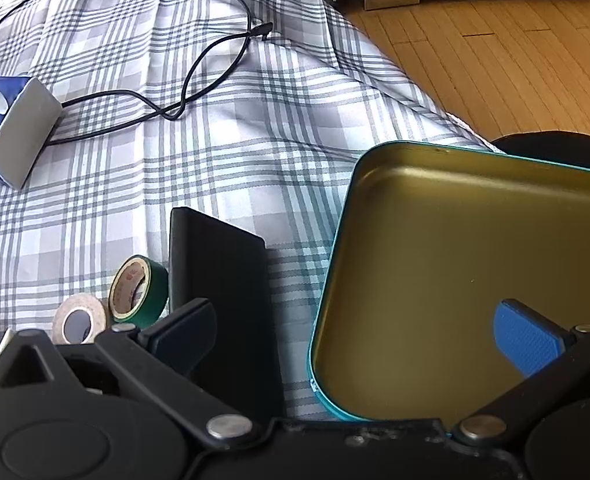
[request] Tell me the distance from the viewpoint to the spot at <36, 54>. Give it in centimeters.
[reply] The camera is 45.6 centimeters from the spot at <36, 54>.
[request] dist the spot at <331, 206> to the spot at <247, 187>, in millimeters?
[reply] roughly 66 millimeters
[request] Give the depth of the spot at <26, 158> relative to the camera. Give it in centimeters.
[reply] It's roughly 35.6 centimeters from the lens.
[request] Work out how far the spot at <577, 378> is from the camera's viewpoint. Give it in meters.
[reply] About 0.067 meters from the camera.
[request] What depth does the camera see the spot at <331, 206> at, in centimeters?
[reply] The depth is 32.8 centimeters.
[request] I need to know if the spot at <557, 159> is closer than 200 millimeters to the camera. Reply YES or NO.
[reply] NO
